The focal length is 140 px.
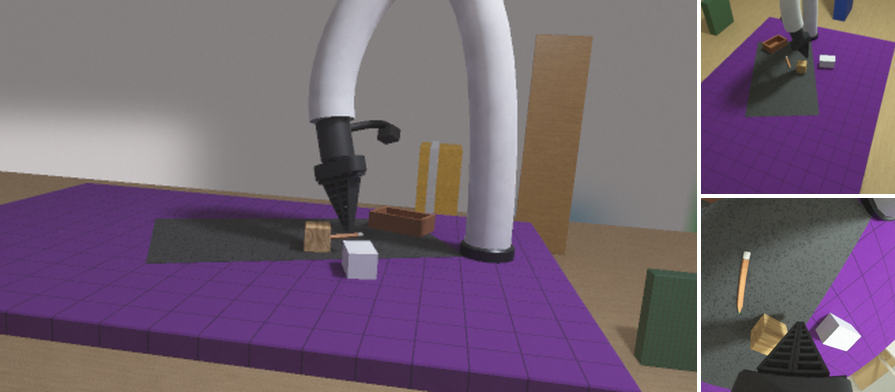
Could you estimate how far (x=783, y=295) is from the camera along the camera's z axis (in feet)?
0.64

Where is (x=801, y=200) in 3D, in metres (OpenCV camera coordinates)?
(0.002, -0.115, 0.141)

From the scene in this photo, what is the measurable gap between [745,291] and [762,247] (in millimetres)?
64

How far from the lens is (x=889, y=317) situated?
29.4 centimetres

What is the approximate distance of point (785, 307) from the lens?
205mm

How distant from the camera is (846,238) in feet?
0.58

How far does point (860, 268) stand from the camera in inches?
8.07

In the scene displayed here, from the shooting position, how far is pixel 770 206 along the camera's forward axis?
13.7cm

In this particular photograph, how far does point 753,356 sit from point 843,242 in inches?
10.06

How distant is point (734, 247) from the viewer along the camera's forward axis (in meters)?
0.15

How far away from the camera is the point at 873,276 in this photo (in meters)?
0.22

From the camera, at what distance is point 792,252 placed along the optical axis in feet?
0.56

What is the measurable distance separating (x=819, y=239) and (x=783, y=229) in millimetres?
50

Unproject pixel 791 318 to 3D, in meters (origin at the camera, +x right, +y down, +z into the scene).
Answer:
(-0.011, 0.037, 0.217)

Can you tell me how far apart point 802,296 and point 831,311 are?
0.212 ft

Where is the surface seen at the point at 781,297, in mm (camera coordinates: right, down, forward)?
(-24, 4, 196)
